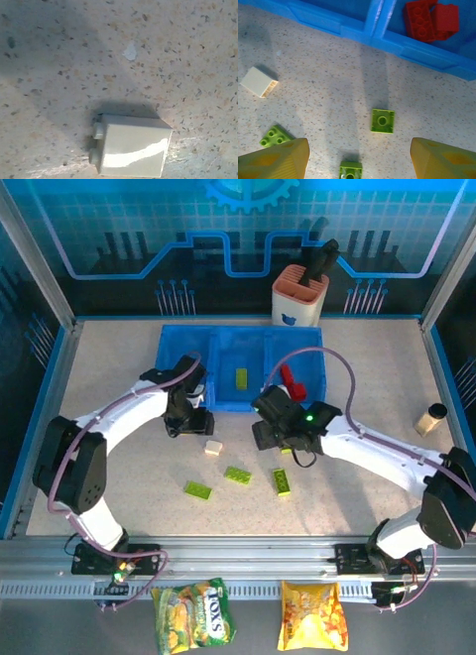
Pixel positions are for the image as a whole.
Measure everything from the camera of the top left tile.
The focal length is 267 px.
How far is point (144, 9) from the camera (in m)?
0.141
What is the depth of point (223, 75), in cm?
16.1
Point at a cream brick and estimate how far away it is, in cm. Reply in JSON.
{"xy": [133, 145], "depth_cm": 14.8}
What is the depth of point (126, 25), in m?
0.142
